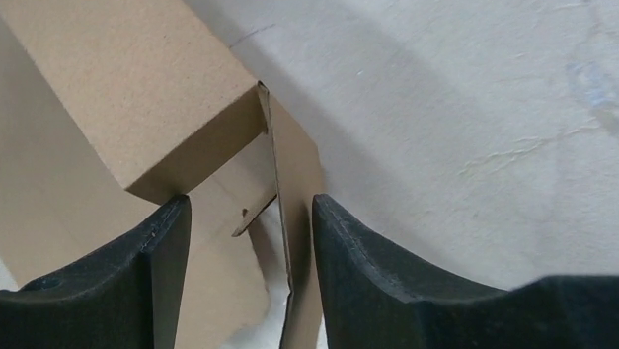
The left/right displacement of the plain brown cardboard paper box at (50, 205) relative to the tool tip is 129mm left.
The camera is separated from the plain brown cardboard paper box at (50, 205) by 273mm.
